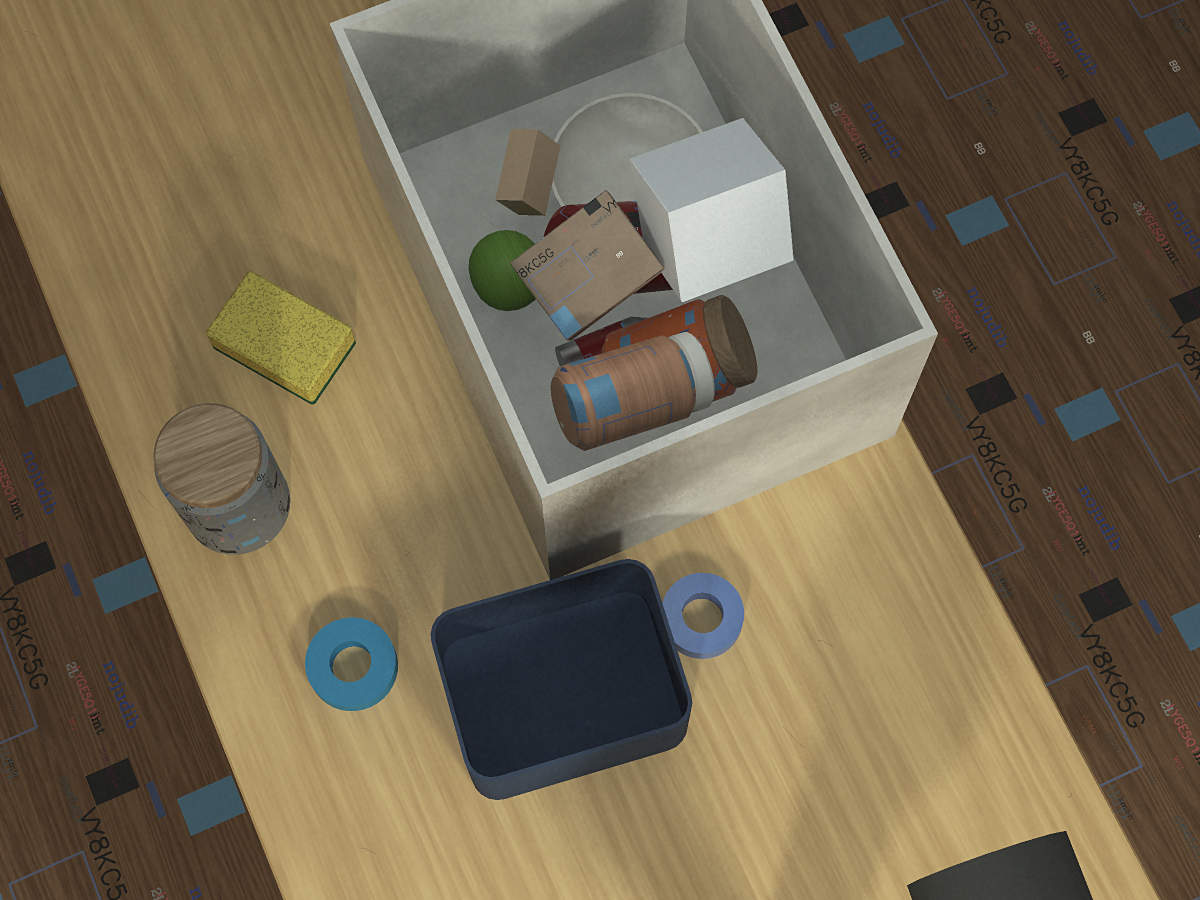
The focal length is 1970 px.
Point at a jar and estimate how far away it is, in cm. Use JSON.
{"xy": [221, 478], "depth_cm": 143.3}
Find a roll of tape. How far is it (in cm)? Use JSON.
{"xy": [718, 596], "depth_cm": 152.1}
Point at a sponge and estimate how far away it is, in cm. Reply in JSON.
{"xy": [281, 337], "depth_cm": 157.6}
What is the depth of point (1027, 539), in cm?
252.7
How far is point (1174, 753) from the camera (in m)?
2.439
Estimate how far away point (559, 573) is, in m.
1.534
